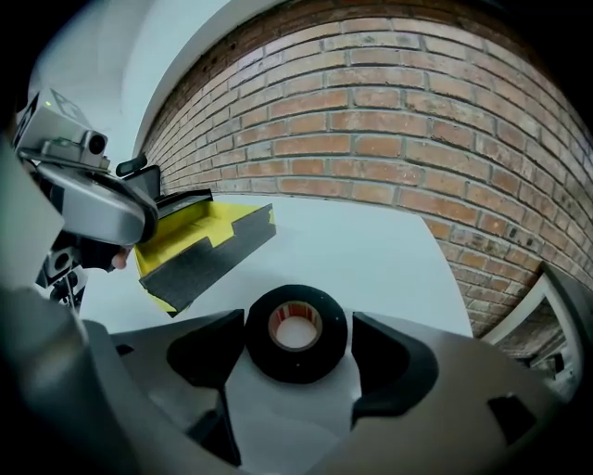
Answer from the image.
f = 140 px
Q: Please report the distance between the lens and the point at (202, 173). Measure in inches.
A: 23.9 inches.
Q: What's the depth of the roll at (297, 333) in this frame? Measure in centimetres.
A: 9.8 centimetres.
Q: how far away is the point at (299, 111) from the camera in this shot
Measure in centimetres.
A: 29.6 centimetres.
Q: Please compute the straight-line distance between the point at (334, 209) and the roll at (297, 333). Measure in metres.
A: 0.296 metres.
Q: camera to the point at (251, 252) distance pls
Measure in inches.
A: 7.8 inches.
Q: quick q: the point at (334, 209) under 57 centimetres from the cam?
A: Yes.
